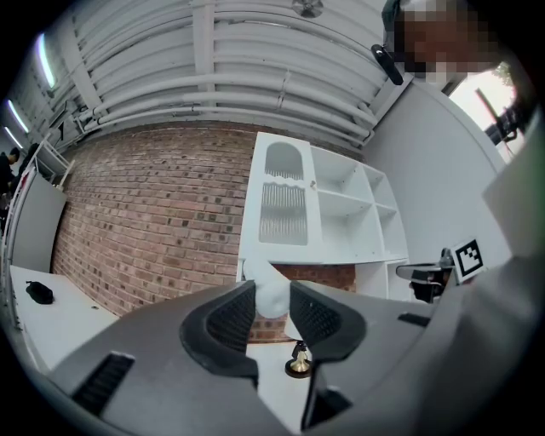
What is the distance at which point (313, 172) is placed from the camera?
59.8cm

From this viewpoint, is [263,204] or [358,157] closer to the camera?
[263,204]

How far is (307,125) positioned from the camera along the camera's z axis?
121.4cm

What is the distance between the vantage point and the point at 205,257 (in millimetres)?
669

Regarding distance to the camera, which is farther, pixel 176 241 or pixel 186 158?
pixel 186 158

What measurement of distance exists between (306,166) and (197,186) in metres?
0.722

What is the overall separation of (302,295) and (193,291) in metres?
0.767

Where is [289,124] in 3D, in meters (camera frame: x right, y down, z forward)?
(0.174, -1.021, 1.241)

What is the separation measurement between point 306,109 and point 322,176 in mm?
703

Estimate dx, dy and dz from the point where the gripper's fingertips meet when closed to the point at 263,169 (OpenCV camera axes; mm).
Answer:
(-51, -259, 433)

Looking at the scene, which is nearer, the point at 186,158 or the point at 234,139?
the point at 186,158

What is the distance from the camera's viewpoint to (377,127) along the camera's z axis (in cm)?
116.3

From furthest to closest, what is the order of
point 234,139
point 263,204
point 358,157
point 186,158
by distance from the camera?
point 358,157
point 234,139
point 186,158
point 263,204

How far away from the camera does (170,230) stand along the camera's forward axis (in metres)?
0.677

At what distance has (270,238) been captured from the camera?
1.465ft

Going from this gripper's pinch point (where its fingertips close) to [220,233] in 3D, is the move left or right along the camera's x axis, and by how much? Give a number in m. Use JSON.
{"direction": "left", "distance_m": 0.322}

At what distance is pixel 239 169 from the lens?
0.933 metres

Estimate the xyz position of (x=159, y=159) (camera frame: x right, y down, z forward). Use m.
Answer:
(-0.973, -0.490, 0.834)

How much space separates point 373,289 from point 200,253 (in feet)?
3.304

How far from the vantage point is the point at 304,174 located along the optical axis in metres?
0.581

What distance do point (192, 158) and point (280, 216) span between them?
3.043 ft

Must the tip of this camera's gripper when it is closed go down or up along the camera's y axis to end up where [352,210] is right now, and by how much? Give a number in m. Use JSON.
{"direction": "up", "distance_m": 0.092}

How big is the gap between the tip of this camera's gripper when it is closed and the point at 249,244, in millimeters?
325

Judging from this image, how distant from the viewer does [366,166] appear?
2.587 feet

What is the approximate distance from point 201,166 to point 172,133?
0.668m

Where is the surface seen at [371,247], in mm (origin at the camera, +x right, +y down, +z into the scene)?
(561, 175, 620)

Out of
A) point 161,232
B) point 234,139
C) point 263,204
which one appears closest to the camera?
point 263,204
